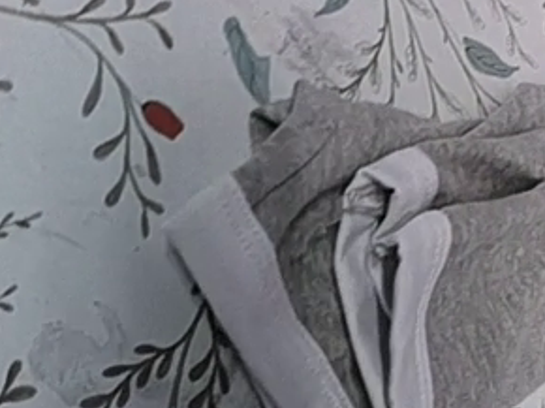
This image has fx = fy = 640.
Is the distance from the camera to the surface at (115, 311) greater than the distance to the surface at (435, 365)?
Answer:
no
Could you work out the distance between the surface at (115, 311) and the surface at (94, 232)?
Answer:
0.018 m
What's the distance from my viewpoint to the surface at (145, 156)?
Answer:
0.147 m
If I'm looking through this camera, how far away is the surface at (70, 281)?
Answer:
0.132 m
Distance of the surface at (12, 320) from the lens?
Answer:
0.124 m
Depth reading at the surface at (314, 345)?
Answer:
0.151 m
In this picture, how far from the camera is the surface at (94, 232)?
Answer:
0.137 m
